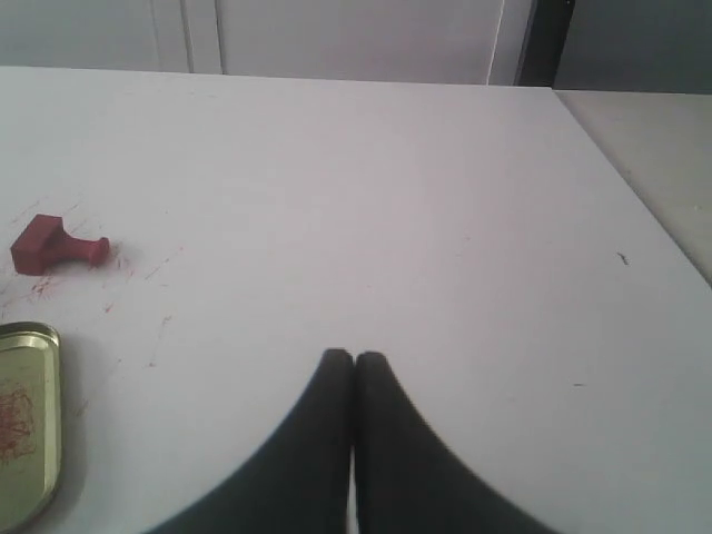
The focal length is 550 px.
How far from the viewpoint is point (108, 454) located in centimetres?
28.6

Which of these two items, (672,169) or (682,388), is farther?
(672,169)

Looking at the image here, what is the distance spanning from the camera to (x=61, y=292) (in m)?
0.383

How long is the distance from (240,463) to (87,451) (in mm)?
81

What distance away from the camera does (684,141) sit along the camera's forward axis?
0.594 meters

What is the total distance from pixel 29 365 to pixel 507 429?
277 mm

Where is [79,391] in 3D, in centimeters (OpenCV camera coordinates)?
(-15.7, 8.5, 31.7)

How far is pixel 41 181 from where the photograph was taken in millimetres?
496

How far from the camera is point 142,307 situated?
1.220 feet

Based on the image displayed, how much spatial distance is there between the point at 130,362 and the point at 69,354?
1.52 inches

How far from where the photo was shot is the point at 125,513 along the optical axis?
26.2 centimetres

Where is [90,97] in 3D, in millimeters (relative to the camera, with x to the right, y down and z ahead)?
(-309, -170, 649)

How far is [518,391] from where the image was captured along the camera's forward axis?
1.059 ft

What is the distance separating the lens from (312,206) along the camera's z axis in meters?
0.474

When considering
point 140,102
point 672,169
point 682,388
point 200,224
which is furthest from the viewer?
point 140,102

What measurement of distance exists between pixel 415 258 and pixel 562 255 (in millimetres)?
114

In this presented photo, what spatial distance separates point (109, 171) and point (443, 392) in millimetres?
372

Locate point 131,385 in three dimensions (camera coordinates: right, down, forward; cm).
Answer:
(-12.9, 8.3, 32.1)

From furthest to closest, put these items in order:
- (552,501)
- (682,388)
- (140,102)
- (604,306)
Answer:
(140,102), (604,306), (682,388), (552,501)

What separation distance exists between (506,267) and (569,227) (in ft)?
0.273

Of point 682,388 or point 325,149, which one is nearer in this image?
point 682,388

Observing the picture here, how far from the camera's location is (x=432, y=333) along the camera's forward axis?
358 millimetres

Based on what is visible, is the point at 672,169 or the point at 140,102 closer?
the point at 672,169
